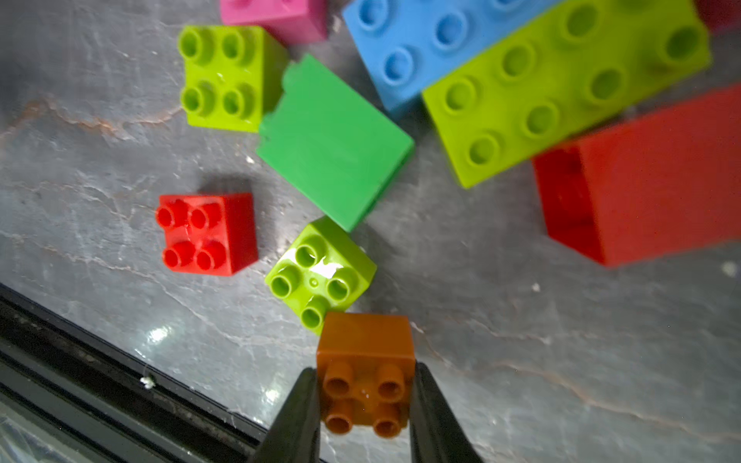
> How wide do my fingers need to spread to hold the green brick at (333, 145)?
about 0.040 meters
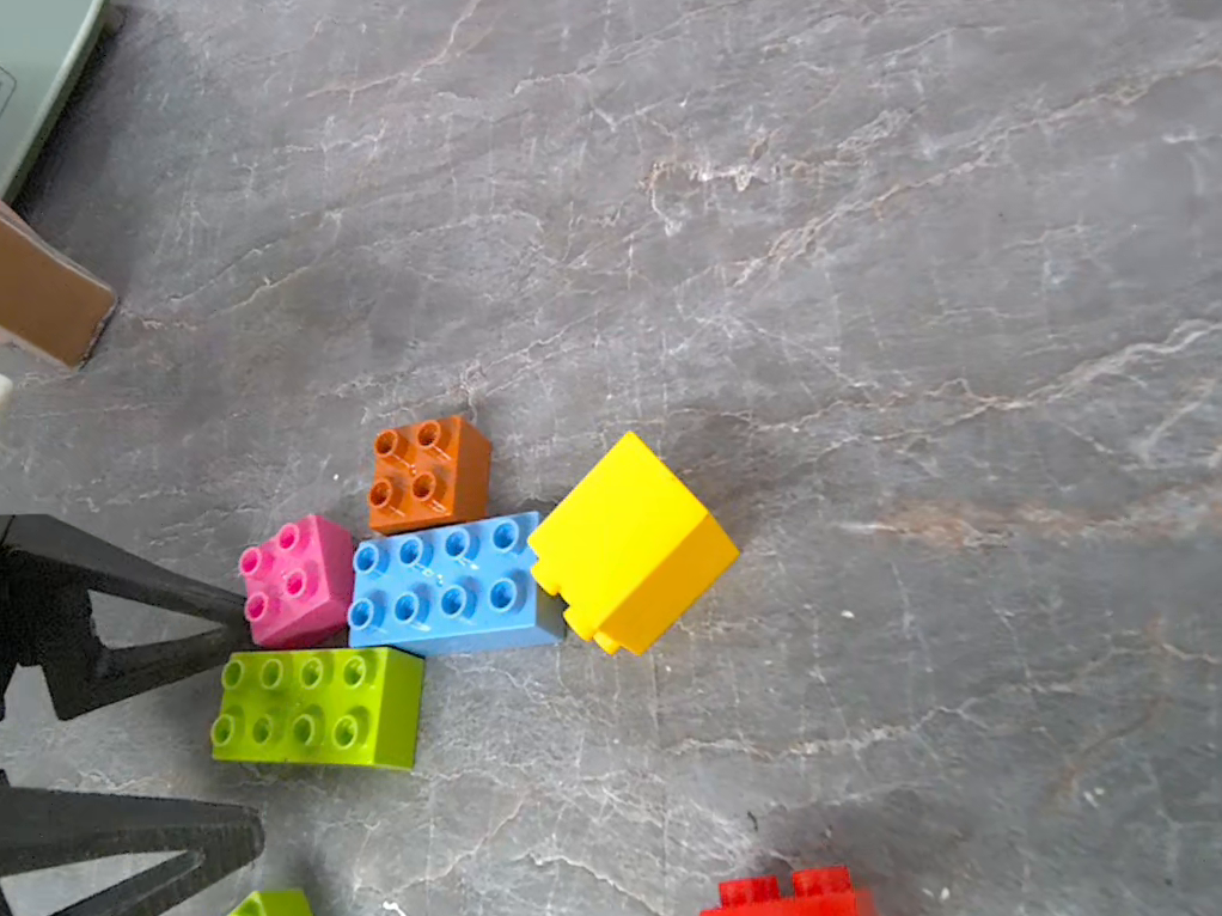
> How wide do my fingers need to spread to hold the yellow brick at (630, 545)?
about 0.041 meters
